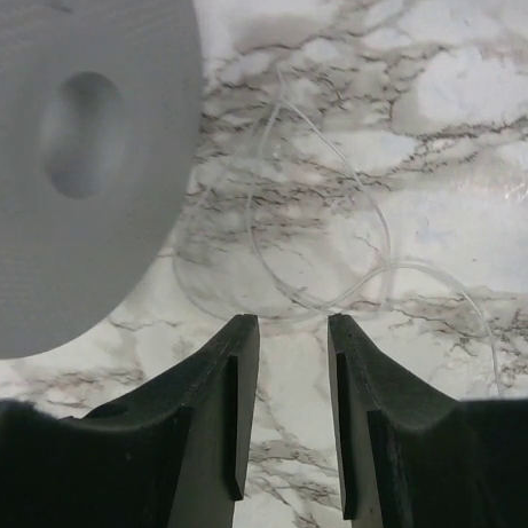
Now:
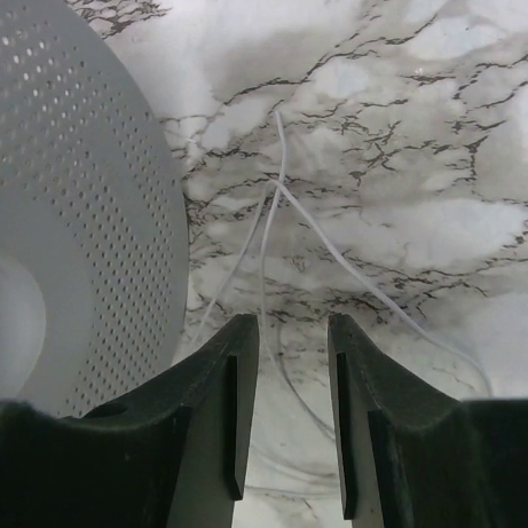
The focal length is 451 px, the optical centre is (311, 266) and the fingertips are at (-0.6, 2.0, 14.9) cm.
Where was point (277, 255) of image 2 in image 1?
[261, 158]
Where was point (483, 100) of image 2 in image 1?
[400, 75]
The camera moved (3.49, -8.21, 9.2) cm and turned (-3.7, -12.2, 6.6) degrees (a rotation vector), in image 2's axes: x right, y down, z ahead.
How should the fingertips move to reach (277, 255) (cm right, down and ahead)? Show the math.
Same point in image 1: (261, 158)
Lens distortion: small
Corrected for the turn = (261, 158) rotated by (3.7, 12.2, -6.6) degrees = (343, 128)
Disparity in y = 128 - 255 = -127 px
Pixels from centre = 128 - 266 = -138 px
Depth = (focal length * move down - pixels from centre * move ahead) / disparity = (451 * (-8.21) - (-138) * 9.2) / (-127) = (-3702.71 - (-1269.6)) / (-127) = -2433.11 / (-127) = 19.2 cm
Right of the camera = (x - centre x) * depth / focal length = (277 - 311) * 19.2 / 451 = -1.4 cm
Down from the camera = (y - centre y) * depth / focal length = (255 - 266) * 19.2 / 451 = -0.5 cm
Offset = (right, down, depth) - fingertips = (-1.4, -0.5, 19.2) - (-0.6, 2.0, 14.9) = (-0.8, -2.5, 4.3) cm
Is that point where the fingertips would close? no
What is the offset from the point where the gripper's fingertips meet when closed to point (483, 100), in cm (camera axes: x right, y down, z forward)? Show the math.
Same point in image 1: (400, 75)
Lens distortion: small
Corrected for the turn = (400, 75) rotated by (3.7, 12.2, -6.6) degrees = (483, 10)
Disparity in y = 10 - 100 = -90 px
Pixels from centre = 10 - 266 = -256 px
Depth = (focal length * move down - pixels from centre * move ahead) / disparity = (451 * (-8.21) - (-256) * 9.2) / (-90) = (-3702.71 - (-2355.2)) / (-90) = -1347.51 / (-90) = 15.0 cm
Right of the camera ≈ 5.8 cm
Down from the camera ≈ -5.6 cm
Offset = (right, down, depth) - fingertips = (5.8, -5.6, 15.0) - (-0.6, 2.0, 14.9) = (6.4, -7.6, 0.1) cm
Is that point where the fingertips would close? no
